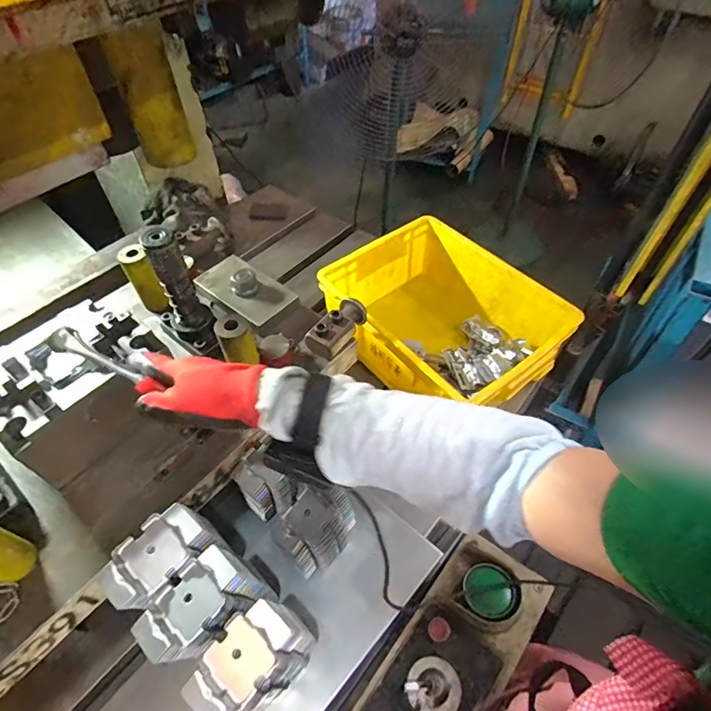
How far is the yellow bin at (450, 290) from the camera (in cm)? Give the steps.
Opposite edges: (344, 256), (539, 381)
Real size ≈ 38.4 cm
Size in pixels = √((539 - 344)² + (381 - 256)²) = 232 px
Focal length ≈ 440 px
Depth = focal length × real size / size in pixels = 440 × 38.4 / 232 = 72.8 cm
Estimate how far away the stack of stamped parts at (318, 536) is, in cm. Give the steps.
Opposite edges: (344, 491), (298, 570)
Real size ≈ 11.1 cm
Size in pixels = √((344 - 298)² + (570 - 491)²) = 91 px
Depth = focal length × real size / size in pixels = 440 × 11.1 / 91 = 53.7 cm
